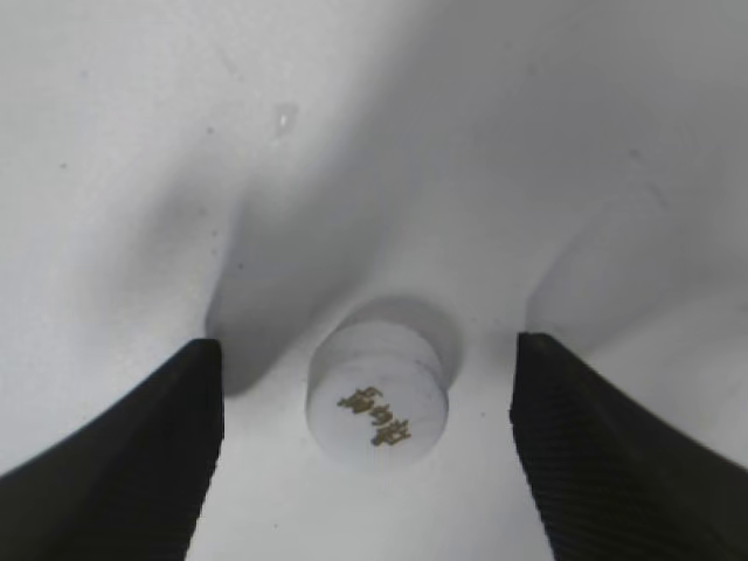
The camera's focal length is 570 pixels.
distance camera to the cap near column 379, row 396:
11 cm.
